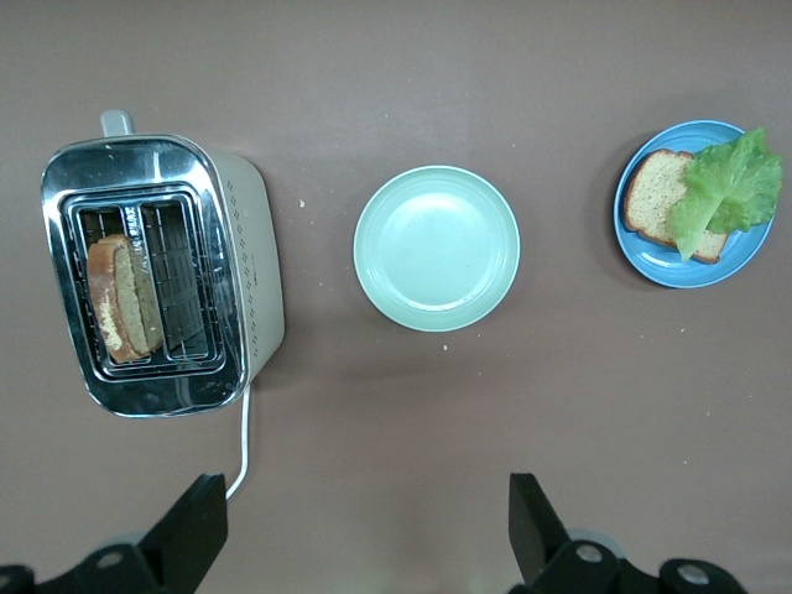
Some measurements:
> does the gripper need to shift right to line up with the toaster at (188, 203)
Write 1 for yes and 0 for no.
0
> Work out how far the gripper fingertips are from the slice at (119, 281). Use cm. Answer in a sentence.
The distance separating the slice at (119, 281) from the fingertips is 31.1 cm.
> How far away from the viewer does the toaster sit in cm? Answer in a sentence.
From the viewpoint of this photo, the toaster is 40.0 cm away.
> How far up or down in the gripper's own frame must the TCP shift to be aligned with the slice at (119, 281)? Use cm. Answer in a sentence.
In the gripper frame, the vertical correction needed to align with the slice at (119, 281) is 6.0 cm up.
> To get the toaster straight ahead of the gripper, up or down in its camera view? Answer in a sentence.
To face the toaster head-on, the arm should shift in its camera frame up.
